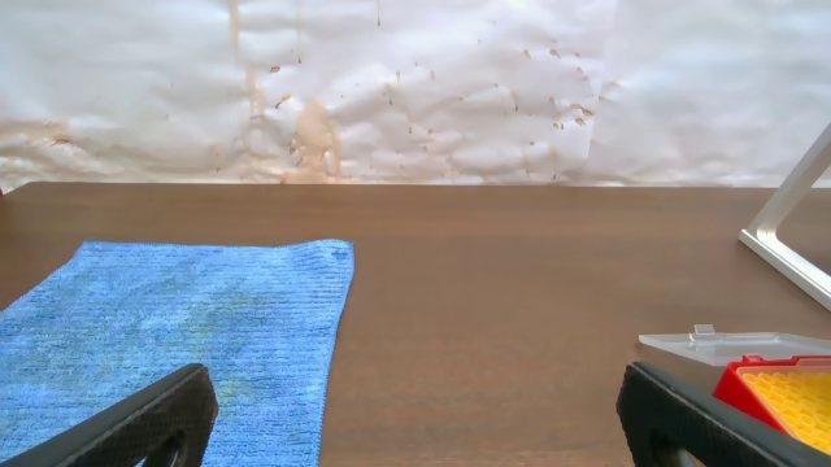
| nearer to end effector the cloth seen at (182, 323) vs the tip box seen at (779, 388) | The tip box. |
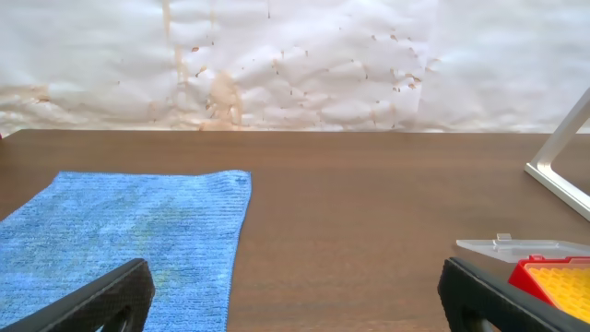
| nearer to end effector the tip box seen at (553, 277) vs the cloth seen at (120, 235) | The tip box. |
